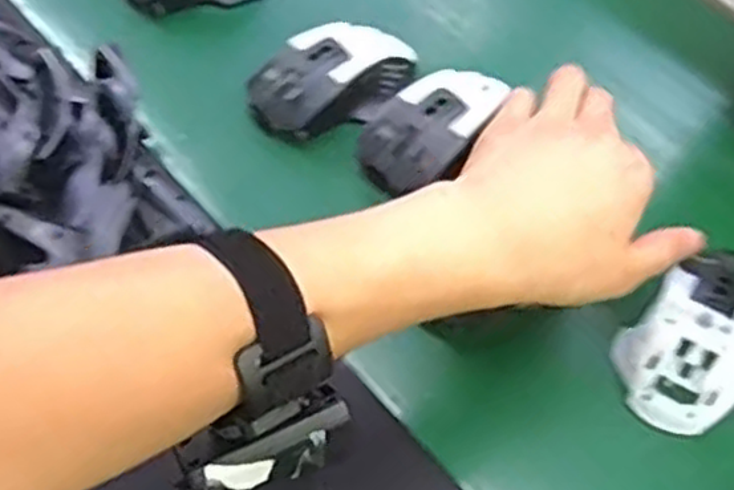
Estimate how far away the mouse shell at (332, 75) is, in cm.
55.9
